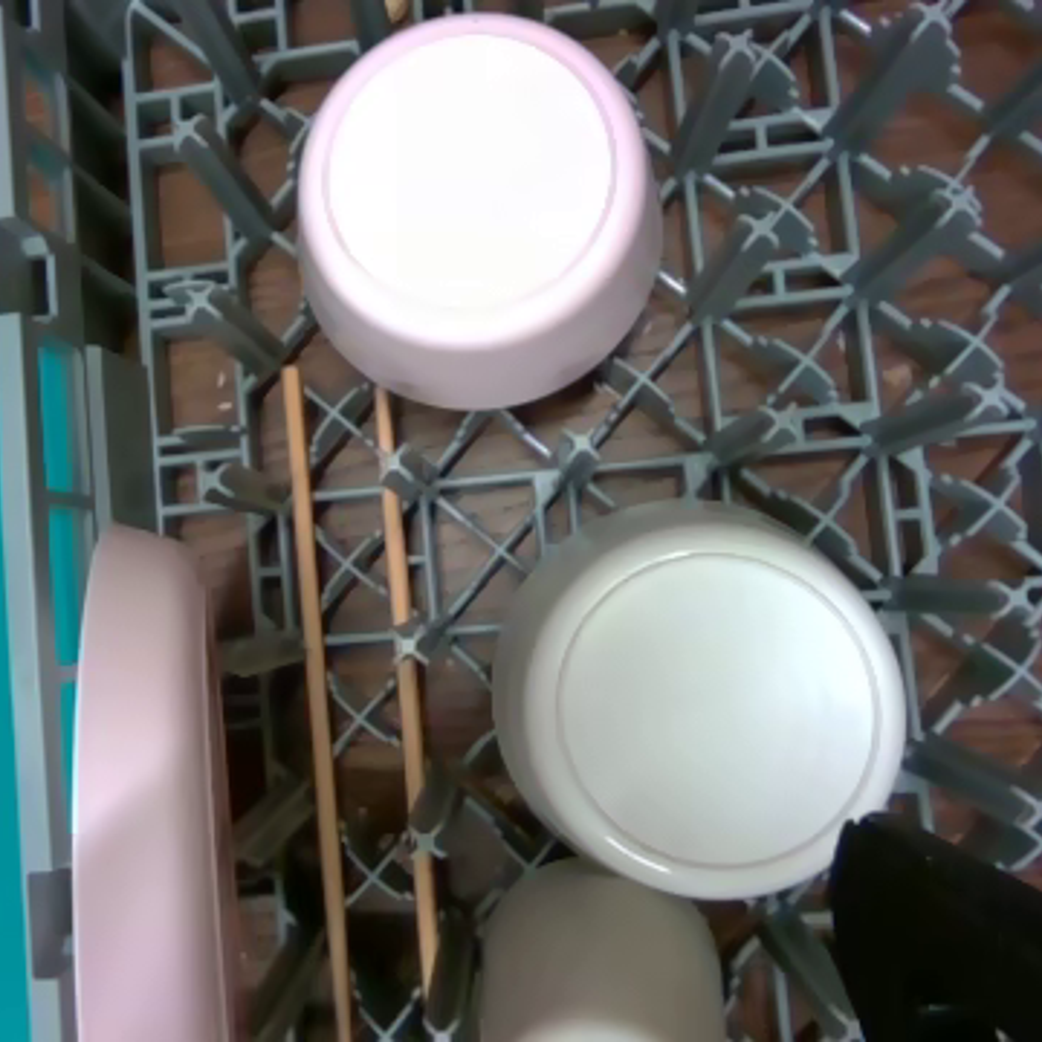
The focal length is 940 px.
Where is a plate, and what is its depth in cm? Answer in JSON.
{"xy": [143, 782], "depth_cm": 16.7}
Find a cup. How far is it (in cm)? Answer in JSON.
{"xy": [597, 971], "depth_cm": 23.8}
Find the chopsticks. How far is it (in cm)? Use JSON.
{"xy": [311, 638], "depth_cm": 33.4}
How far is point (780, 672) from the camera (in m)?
0.240
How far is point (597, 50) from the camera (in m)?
0.344
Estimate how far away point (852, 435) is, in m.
0.318
